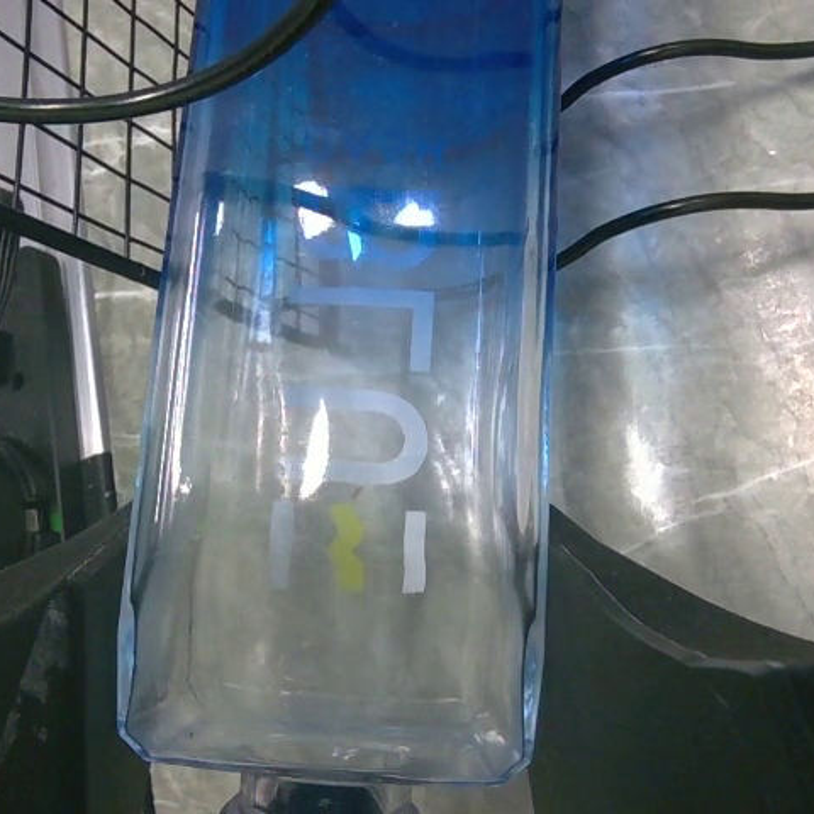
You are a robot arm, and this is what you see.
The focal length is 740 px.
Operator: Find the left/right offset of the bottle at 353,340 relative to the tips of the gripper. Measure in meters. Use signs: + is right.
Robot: 0.003
